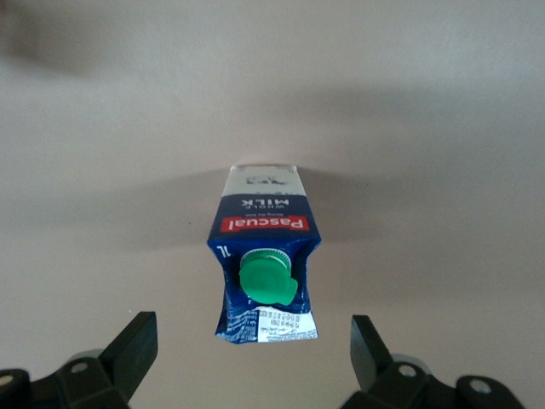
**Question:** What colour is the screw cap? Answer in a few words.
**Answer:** Green

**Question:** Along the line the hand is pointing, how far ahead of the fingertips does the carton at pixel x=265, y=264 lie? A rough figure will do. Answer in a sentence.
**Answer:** In the pointing direction, the distance still to close between the jaws and the carton at pixel x=265, y=264 is 3 centimetres.

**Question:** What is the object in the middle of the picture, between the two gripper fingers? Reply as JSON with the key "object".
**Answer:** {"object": "milk carton"}

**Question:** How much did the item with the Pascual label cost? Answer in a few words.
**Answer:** Can't tell from the photo

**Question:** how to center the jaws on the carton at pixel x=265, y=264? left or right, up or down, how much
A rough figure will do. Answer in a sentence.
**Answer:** Aiming the tool tip at the carton at pixel x=265, y=264 without moving forward requires 0 centimetres to the right and 3 centimetres up.

